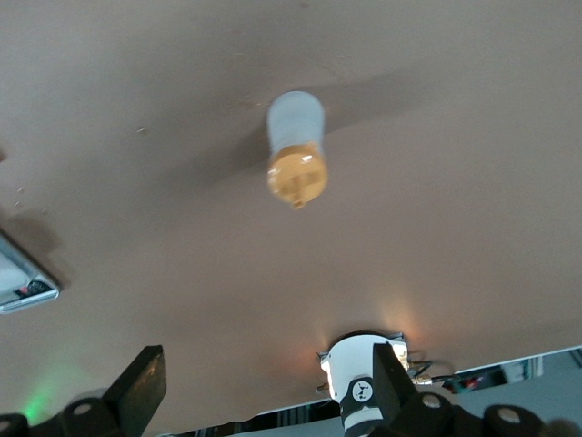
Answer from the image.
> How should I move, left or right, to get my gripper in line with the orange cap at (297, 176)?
Should be right.
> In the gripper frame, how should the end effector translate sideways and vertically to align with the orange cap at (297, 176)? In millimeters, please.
You'd move 17 mm to the right and 81 mm up.
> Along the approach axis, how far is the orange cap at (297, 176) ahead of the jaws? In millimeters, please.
Roughly 170 mm ahead of the tips.
